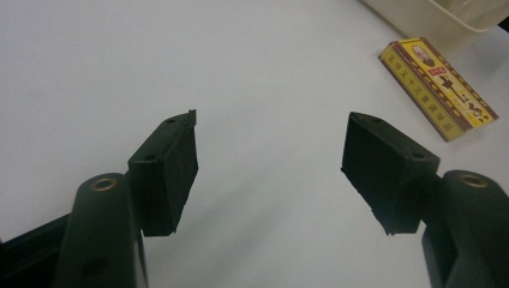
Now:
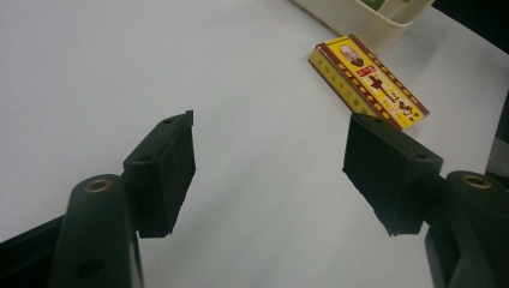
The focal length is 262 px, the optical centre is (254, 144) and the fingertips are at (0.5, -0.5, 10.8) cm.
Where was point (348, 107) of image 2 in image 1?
[414, 104]
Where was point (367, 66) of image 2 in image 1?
[438, 67]
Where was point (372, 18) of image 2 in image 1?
[448, 21]
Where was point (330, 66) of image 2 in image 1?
[403, 63]
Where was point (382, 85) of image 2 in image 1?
[452, 86]
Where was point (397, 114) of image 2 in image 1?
[468, 114]
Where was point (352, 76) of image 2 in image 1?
[424, 73]
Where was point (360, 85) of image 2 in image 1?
[432, 83]
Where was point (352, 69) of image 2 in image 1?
[424, 67]
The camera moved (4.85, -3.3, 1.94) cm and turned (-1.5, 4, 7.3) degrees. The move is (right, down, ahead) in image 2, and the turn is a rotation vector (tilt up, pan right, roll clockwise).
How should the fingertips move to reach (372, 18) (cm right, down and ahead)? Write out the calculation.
Same point in image 1: (448, 21)
Lens distortion: small
With the camera's turn undone = (448, 21) rotated by (1.5, -4, -7.3) degrees = (407, -4)
Parallax in x = 407 − 372 = 35 px
Pixels from centre = 407 − 254 = 153 px
Depth = (focal length × move right − pixels from centre × move ahead) / parallax = (262 × 4.85 − 153 × 1.94) / 35 = (1270.7 − 296.82) / 35 = 973.88 / 35 = 27.8 cm
Right of the camera ≈ 12.7 cm
Down from the camera ≈ -13.5 cm
From the fingertips = (right, down, depth) − fingertips = (12.7, -13.5, 27.8) − (0.5, -0.5, 10.8) = (12.2, -13.0, 17.0) cm
Would the fingertips close on that exact spot? no
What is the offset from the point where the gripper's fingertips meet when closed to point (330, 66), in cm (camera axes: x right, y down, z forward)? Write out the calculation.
Same point in image 1: (403, 63)
Lens distortion: small
With the camera's turn undone = (403, 63) rotated by (1.5, -4, -7.3) degrees = (370, 42)
Parallax in x = 370 − 330 = 40 px
Pixels from centre = 370 − 254 = 116 px
Depth = (focal length × move right − pixels from centre × move ahead) / parallax = (262 × 4.85 − 116 × 1.94) / 40 = (1270.7 − 225.04) / 40 = 1045.66 / 40 = 26.1 cm
Right of the camera = (x − centre x) × depth / focal length = (330 − 254) × 26.1 / 262 = 7.6 cm
Down from the camera = (y − centre y) × depth / focal length = (66 − 144) × 26.1 / 262 = -7.8 cm
From the fingertips = (right, down, depth) − fingertips = (7.6, -7.8, 26.1) − (0.5, -0.5, 10.8) = (7.1, -7.3, 15.3) cm
Would the fingertips close on that exact spot? no
